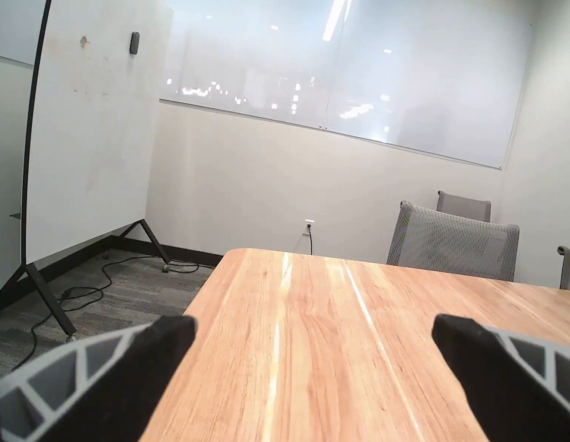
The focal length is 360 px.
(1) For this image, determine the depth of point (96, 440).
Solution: 70 millimeters
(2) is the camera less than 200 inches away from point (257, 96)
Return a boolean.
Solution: True
